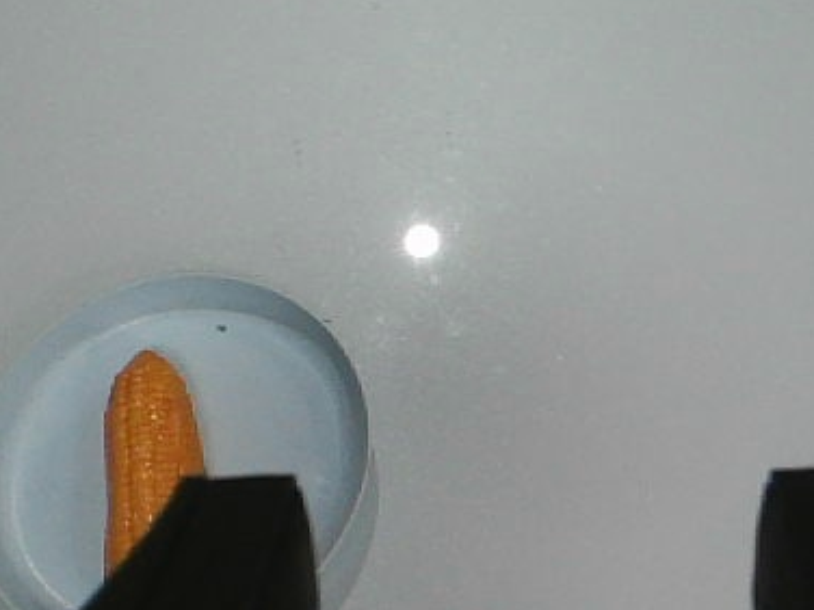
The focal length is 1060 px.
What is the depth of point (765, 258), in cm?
57.9
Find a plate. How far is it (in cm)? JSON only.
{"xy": [271, 381], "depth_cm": 53.5}
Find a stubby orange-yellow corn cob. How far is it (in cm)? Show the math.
Pixel: (152, 429)
Edge pixels: (107, 461), (202, 461)
Size in the image = 202 - 107 = 95 px
True size ≈ 4.1 cm
Depth = focal length × true size / size in the image = 1060 × 4.1 / 95 = 45.7 cm
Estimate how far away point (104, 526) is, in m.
0.502
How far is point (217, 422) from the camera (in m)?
0.526
